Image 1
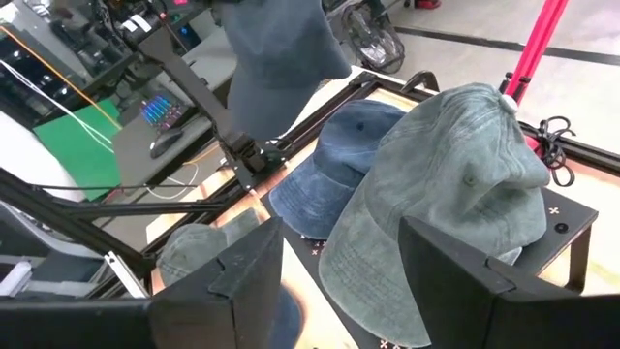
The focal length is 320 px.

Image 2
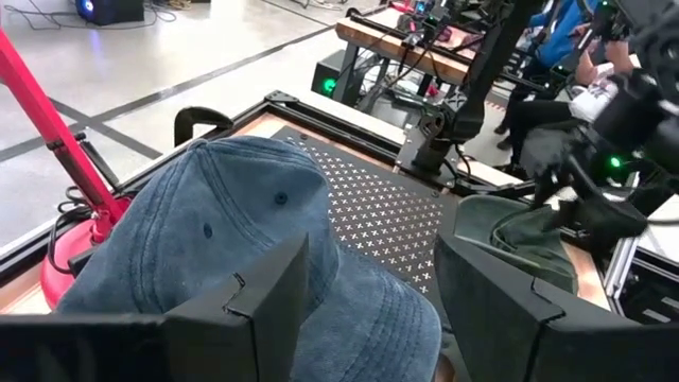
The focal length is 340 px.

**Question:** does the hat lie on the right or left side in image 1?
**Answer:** Right.

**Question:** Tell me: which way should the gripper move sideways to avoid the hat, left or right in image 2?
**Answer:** Right.

